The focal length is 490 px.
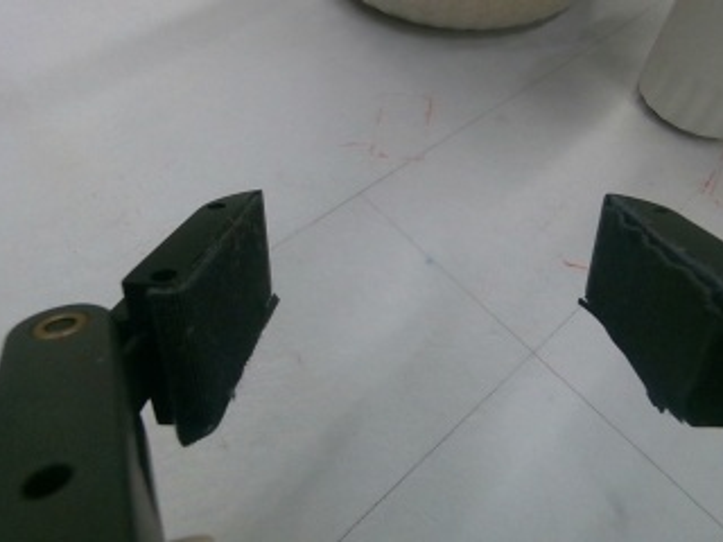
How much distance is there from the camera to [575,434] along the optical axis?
14.8cm

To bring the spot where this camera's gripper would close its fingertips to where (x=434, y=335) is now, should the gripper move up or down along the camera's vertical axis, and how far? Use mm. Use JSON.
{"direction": "down", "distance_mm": 27}

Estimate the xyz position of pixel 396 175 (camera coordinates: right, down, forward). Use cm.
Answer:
(1.5, -4.1, 20.7)

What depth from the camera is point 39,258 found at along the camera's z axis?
0.188m

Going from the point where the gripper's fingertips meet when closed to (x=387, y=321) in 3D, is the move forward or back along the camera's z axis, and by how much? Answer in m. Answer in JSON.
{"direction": "forward", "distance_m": 0.063}

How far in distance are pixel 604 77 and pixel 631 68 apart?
0.018 m

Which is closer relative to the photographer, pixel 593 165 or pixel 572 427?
pixel 572 427

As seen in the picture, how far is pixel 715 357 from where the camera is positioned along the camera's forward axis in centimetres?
7.3

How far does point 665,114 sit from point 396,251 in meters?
0.143

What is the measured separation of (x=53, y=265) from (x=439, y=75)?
0.187m

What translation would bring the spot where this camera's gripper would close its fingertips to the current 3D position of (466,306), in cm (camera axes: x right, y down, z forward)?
(2.5, 1.7, 6.6)

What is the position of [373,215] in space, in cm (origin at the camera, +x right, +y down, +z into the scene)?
(0.5, -2.2, 19.6)

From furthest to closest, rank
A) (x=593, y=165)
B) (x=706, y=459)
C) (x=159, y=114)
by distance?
(x=159, y=114) → (x=593, y=165) → (x=706, y=459)

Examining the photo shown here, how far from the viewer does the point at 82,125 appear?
22.6 cm

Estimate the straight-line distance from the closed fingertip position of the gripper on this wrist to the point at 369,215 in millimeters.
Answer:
91

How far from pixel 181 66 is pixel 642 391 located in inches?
9.74

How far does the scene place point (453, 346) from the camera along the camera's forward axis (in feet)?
0.541

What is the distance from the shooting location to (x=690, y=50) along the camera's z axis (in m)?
0.190

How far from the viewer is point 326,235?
191 millimetres

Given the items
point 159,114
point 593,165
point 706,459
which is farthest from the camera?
point 159,114

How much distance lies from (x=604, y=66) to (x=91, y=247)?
9.87 inches

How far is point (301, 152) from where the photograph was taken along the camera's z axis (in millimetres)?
215

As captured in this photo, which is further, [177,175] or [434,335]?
[177,175]

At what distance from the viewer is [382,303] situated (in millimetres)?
175

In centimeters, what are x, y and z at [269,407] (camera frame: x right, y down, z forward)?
(-2.8, 4.3, 15.6)

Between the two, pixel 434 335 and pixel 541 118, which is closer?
pixel 434 335

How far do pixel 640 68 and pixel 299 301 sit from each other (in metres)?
0.212
